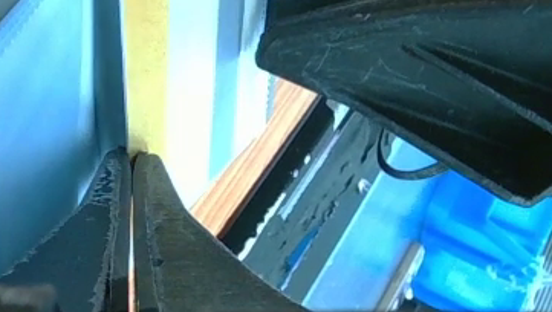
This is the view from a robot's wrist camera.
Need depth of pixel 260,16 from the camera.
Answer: 17.5 centimetres
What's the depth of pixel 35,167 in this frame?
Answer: 11.5 centimetres
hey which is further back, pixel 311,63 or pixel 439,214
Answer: pixel 439,214
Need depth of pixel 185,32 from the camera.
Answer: 14.1 centimetres
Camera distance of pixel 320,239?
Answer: 37.3 centimetres
